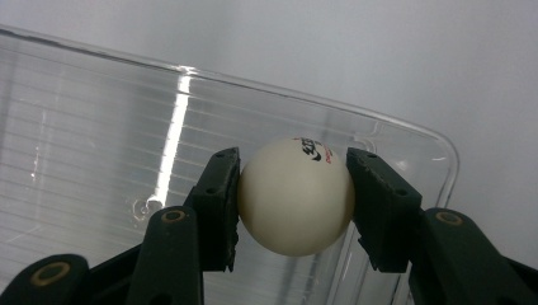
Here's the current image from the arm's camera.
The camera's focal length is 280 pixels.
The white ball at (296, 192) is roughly 32 mm across.
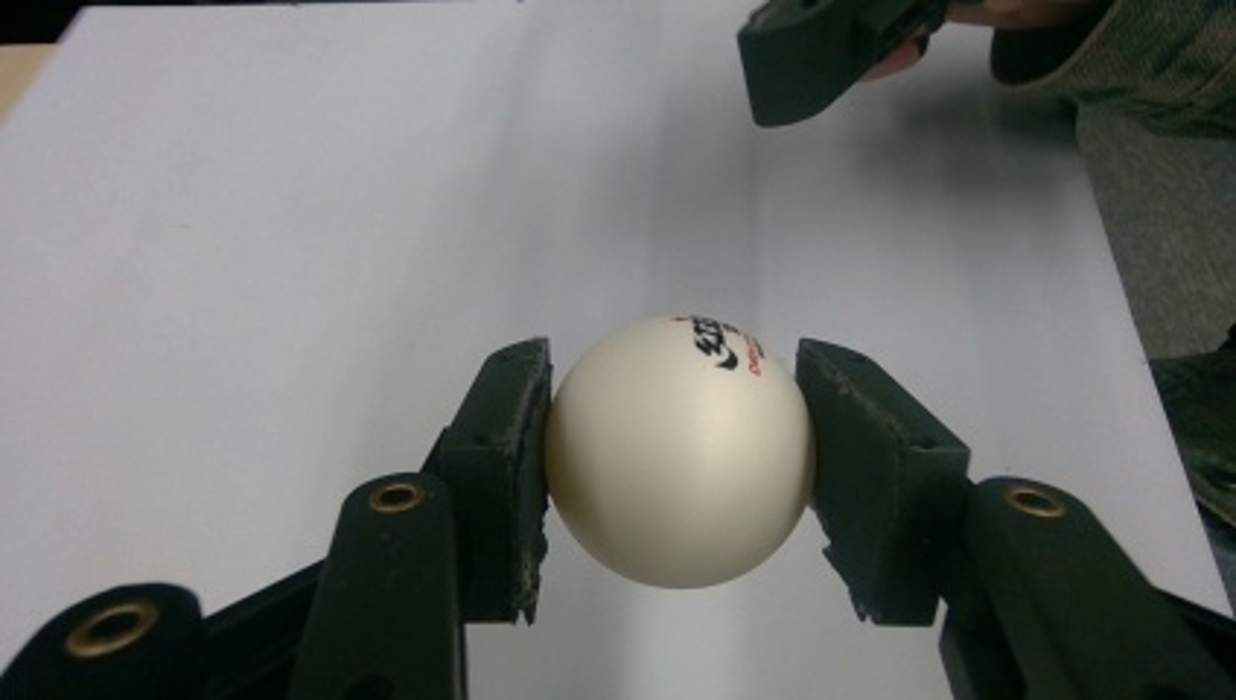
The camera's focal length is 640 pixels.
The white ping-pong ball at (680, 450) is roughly 32 mm across.
